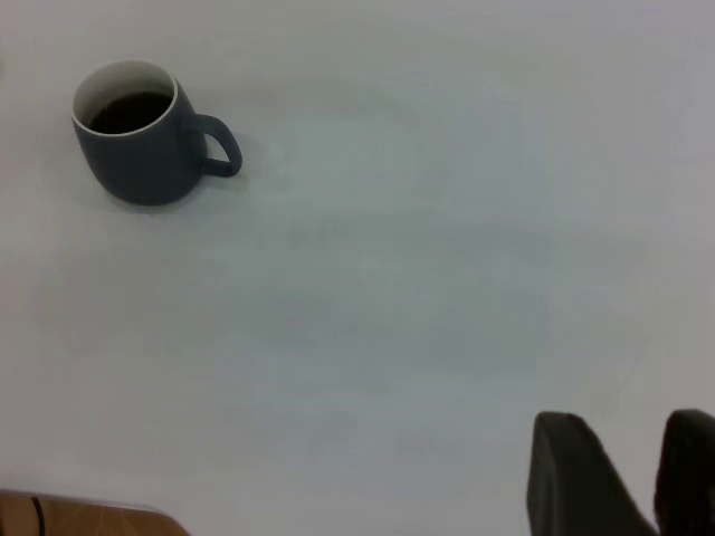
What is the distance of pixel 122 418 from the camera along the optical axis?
497mm

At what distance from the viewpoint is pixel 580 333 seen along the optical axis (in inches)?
20.63

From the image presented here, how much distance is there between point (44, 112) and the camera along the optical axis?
2.109 feet

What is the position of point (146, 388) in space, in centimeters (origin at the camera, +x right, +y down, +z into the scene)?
(-15.2, 8.5, 50.8)

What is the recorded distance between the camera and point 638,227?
0.572 metres

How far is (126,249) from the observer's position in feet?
1.863

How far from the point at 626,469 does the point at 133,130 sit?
44.5 centimetres

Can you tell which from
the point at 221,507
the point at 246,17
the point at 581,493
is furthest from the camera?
the point at 246,17

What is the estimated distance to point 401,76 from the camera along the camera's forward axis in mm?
661

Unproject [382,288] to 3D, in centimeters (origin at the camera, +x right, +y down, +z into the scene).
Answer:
(2.5, 1.2, 54.5)

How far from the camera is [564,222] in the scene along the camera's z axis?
0.574 m

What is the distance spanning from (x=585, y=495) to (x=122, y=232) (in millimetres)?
535

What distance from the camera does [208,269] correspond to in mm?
557

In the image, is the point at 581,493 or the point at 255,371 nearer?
the point at 581,493

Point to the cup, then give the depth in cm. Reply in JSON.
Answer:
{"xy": [140, 133], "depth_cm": 50.6}

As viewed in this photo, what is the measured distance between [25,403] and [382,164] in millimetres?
346

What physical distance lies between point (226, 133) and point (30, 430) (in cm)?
26.7

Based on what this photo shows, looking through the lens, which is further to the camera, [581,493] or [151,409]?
[151,409]
